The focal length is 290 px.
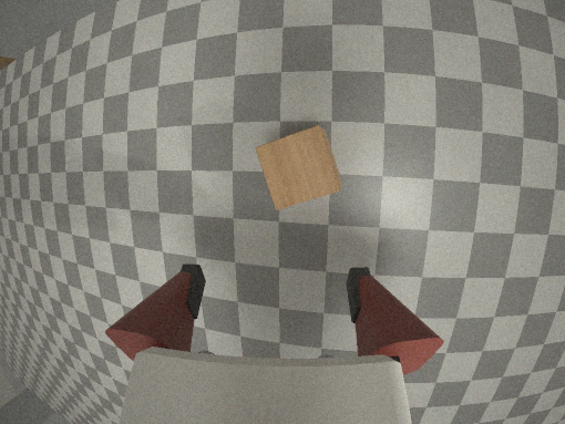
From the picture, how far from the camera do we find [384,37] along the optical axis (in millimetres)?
147

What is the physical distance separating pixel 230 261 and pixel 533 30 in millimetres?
272

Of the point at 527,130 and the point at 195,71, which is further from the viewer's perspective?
the point at 195,71

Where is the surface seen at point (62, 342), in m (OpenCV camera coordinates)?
(-0.318, 0.188, 0.307)

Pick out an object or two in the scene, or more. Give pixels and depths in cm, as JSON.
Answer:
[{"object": "cube", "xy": [299, 167], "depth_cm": 14.3}]

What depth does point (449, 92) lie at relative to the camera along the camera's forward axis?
144 millimetres

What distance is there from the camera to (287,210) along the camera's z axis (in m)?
0.184

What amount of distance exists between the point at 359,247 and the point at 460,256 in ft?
0.222

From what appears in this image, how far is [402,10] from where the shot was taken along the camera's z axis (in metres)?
0.140

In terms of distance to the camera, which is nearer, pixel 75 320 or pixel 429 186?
pixel 429 186

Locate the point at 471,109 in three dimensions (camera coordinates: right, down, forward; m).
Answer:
(0.114, -0.062, 0.143)

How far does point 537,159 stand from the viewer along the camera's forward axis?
13.5 centimetres

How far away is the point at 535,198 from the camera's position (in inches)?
5.52

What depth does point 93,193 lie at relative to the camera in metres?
0.227

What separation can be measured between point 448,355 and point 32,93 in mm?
491

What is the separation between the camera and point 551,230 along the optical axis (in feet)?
0.459
